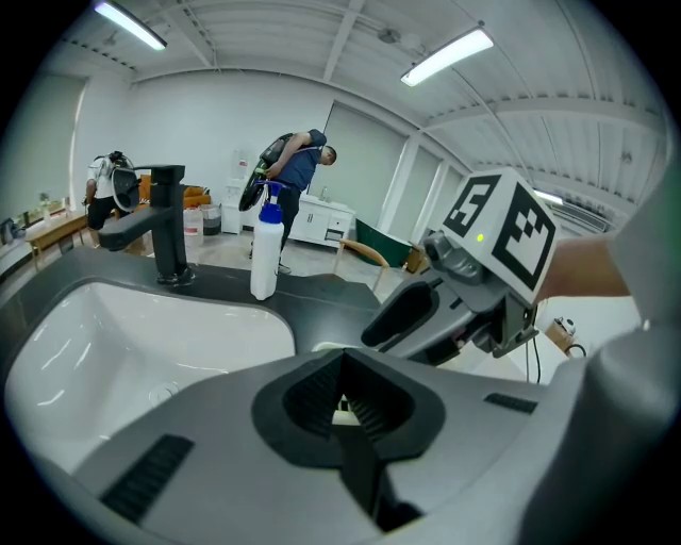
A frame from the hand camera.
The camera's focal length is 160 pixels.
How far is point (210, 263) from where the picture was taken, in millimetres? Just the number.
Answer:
1318
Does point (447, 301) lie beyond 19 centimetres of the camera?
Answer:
nope
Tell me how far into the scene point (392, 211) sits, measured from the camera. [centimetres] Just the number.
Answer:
274.0
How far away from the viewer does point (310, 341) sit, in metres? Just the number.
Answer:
0.196
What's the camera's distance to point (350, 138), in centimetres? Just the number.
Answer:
209.9
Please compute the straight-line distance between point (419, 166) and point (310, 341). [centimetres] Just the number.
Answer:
339.1
